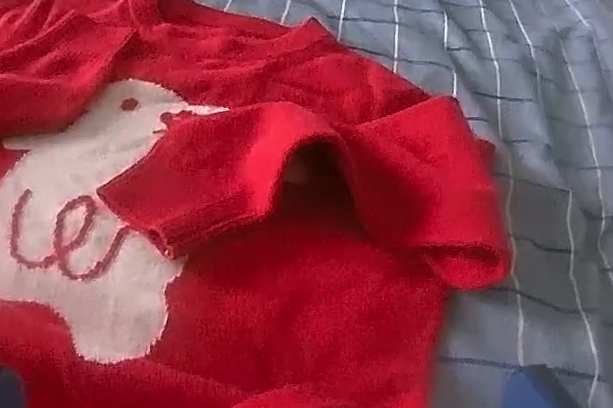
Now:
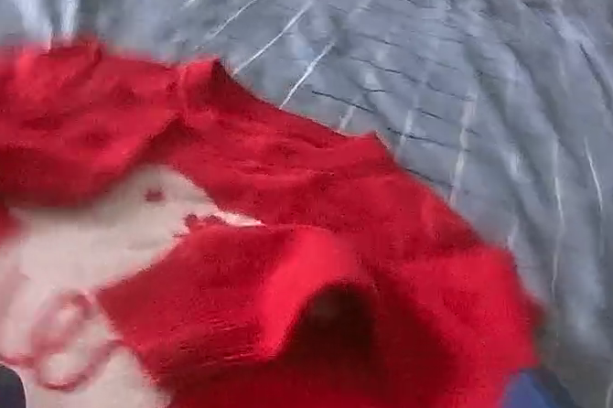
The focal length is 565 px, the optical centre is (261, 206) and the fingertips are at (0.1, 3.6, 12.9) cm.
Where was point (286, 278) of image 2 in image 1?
[262, 151]
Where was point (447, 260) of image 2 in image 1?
[400, 115]
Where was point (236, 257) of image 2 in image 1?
[213, 141]
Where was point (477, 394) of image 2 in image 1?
[450, 220]
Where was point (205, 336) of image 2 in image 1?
[201, 210]
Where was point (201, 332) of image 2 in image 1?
[197, 207]
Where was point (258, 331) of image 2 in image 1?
[247, 198]
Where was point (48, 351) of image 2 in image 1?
[69, 249]
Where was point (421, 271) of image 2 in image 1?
[379, 128]
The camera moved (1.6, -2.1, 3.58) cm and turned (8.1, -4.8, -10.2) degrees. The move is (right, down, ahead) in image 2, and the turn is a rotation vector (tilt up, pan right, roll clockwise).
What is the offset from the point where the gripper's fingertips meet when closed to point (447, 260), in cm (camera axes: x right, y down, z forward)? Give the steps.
Match in image 1: (400, 115)
Lens distortion: too large to triangulate
Estimated depth ≈ 30.4 cm
Right of the camera ≈ 10.4 cm
Down from the camera ≈ 3.0 cm
From the fingertips = (right, down, depth) − fingertips = (10.4, 3.0, 30.4) − (0.1, 3.6, 12.9) = (10.3, -0.6, 17.5) cm
Between the fingers? no
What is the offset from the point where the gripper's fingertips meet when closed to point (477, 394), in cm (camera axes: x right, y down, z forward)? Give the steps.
Match in image 1: (450, 220)
Lens distortion: too large to triangulate
Estimated depth ≈ 24.4 cm
Right of the camera ≈ 10.2 cm
Down from the camera ≈ 8.9 cm
From the fingertips = (right, down, depth) − fingertips = (10.2, 8.9, 24.4) − (0.1, 3.6, 12.9) = (10.1, 5.3, 11.5) cm
Between the fingers? no
